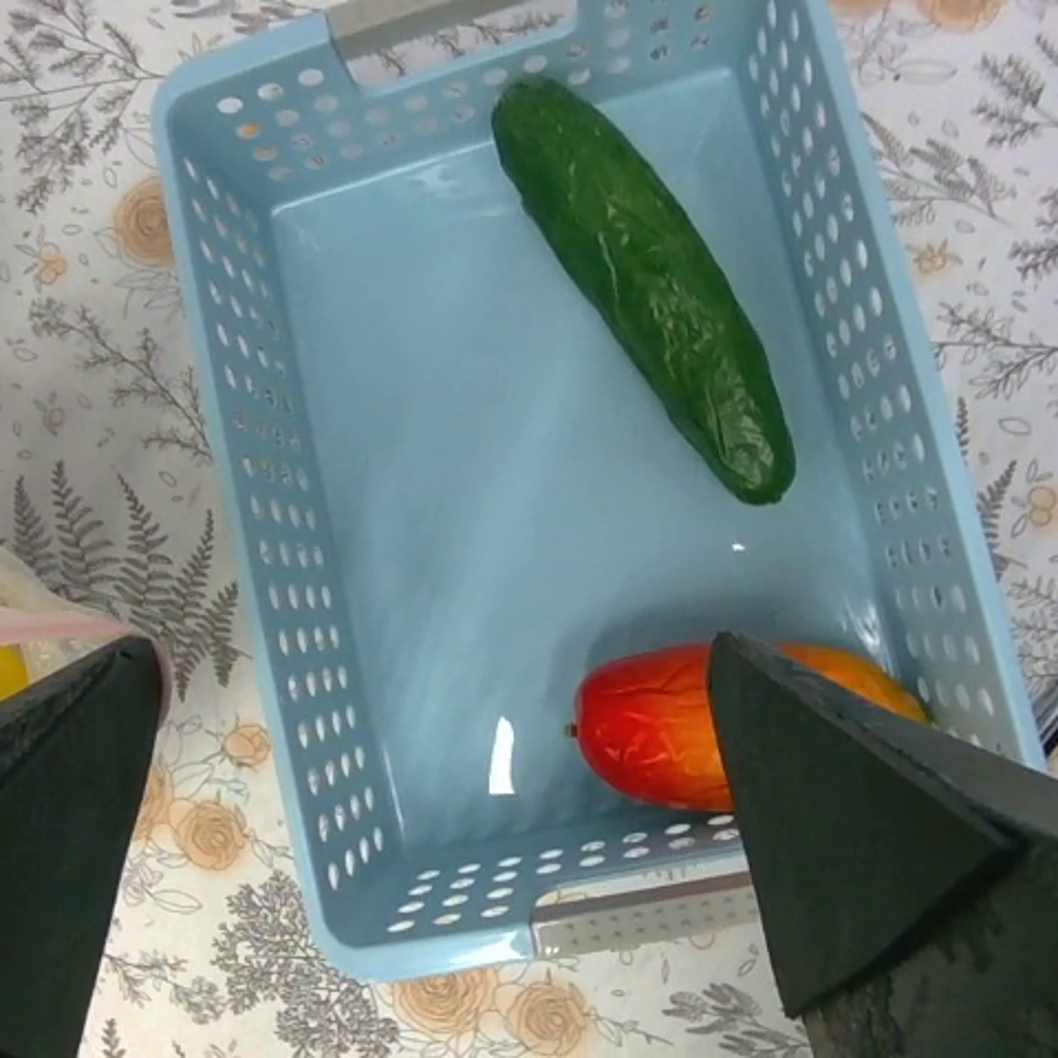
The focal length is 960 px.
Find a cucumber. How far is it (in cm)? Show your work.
Pixel: (635, 258)
Edges: (514, 84), (792, 478)
Size in pixels = sqrt((792 - 514)^2 + (478 - 84)^2) = 482 px
Actual size ≈ 17.0 cm
Depth = focal length * actual size / size in pixels = 960 * 17.0 / 482 = 33.9 cm
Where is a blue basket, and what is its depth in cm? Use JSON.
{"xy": [492, 534], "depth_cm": 36.6}
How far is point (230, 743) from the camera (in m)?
0.381
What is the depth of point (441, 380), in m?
0.373
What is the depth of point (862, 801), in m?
0.096
